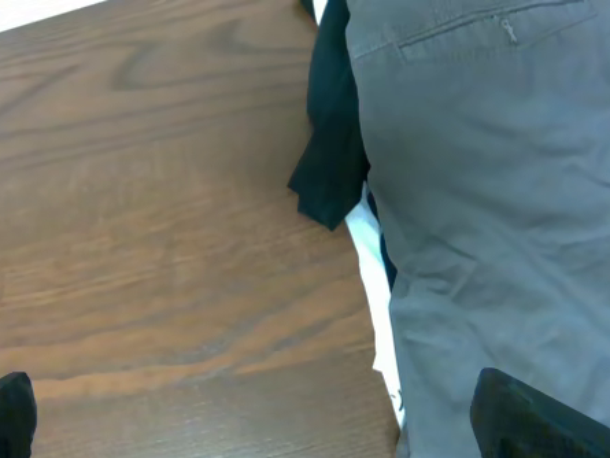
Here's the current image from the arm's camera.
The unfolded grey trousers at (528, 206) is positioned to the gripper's right.
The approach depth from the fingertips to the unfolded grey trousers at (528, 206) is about 7 inches.
